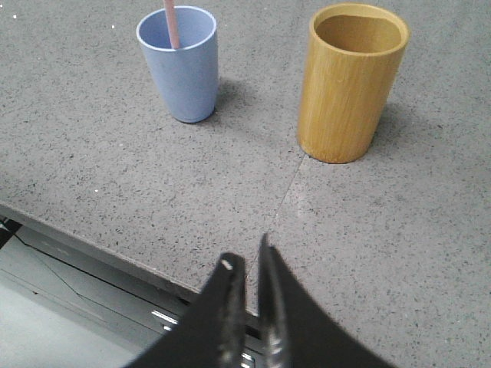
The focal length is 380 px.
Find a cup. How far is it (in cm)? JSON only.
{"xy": [185, 72], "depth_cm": 36.9}
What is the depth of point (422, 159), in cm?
39.7
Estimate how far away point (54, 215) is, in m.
0.367
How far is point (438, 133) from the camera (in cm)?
41.9
